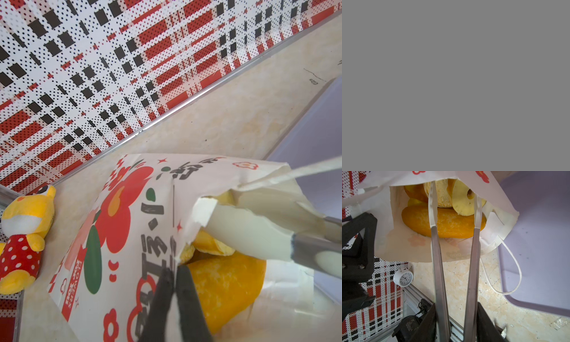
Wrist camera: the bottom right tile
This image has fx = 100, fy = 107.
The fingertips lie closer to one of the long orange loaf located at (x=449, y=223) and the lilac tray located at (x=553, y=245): the long orange loaf.
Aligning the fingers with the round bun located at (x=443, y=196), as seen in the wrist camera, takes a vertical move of 99mm up.
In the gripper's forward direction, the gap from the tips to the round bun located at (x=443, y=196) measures 162mm.
